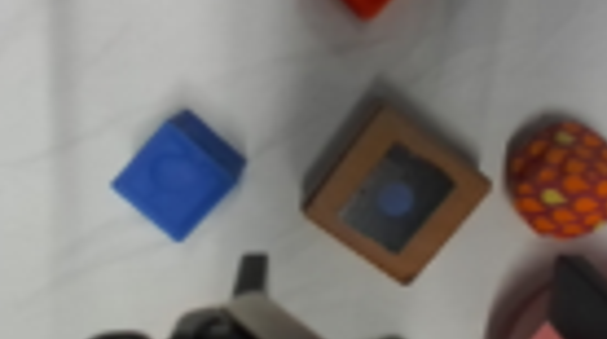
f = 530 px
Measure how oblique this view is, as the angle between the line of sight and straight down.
12°
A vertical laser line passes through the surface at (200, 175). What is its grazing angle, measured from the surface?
89°
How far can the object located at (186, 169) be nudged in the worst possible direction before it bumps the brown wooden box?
4.5 cm
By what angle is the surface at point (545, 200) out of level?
32°
